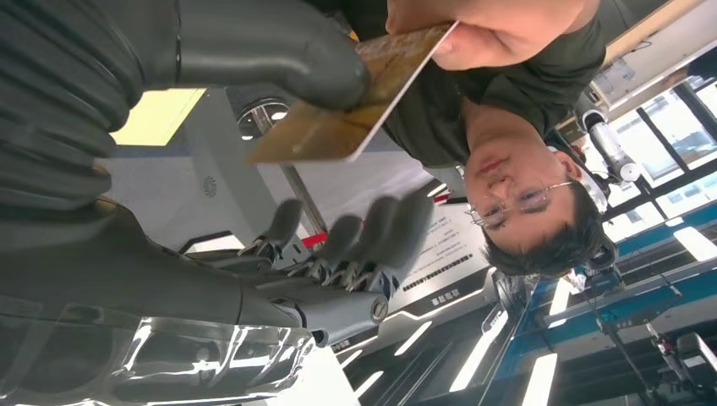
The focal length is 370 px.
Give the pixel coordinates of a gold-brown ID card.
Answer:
[337, 119]

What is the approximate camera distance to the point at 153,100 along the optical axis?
1.974 ft
